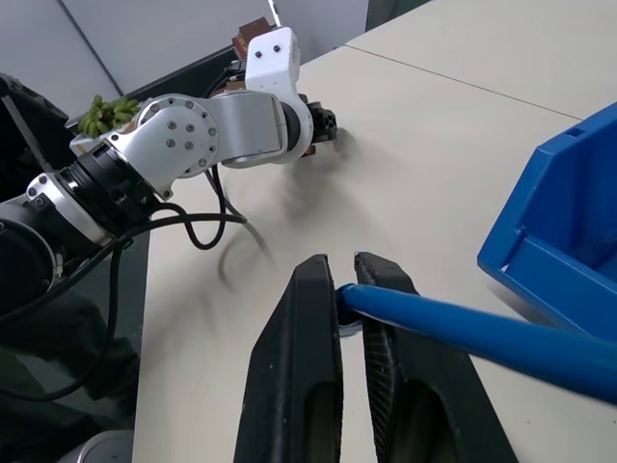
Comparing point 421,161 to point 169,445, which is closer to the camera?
point 169,445

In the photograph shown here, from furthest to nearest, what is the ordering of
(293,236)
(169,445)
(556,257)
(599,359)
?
(293,236) → (169,445) → (556,257) → (599,359)

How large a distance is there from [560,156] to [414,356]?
14.1cm

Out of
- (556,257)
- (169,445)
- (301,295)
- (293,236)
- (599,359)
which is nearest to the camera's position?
(599,359)

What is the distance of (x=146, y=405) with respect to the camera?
0.24m

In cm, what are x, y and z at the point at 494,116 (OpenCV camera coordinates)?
(17.5, -10.7, 34.4)

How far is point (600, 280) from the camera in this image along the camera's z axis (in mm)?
139

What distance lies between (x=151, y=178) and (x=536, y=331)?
24.7cm

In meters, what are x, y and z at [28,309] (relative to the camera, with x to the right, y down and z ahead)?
(-0.163, 0.045, 0.223)

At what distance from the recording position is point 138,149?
9.53 inches

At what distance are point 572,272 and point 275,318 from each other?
0.13 meters

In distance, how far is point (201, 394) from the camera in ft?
0.79

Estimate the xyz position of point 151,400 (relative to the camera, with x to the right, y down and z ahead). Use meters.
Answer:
(-0.097, 0.108, 0.243)

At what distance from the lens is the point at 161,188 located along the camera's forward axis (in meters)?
0.26

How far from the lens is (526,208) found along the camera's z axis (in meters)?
0.16

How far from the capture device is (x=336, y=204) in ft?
1.11

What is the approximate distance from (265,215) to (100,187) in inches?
6.04

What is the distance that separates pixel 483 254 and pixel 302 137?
190mm

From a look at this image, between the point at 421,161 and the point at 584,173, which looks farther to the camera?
the point at 421,161

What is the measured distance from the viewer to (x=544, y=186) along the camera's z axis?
6.30 inches

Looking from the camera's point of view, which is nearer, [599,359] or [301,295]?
[599,359]

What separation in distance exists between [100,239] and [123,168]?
0.162 feet

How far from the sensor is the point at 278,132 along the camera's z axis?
0.29 metres
